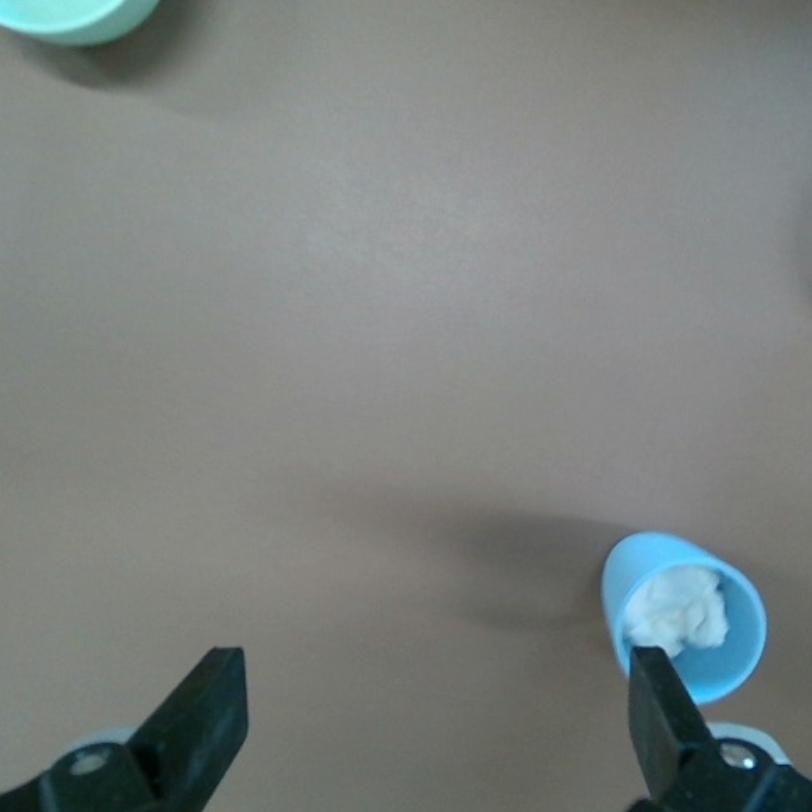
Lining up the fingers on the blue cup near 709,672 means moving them 5 inches right and 4 inches down.
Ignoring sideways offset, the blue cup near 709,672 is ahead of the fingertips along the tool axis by 8 inches.
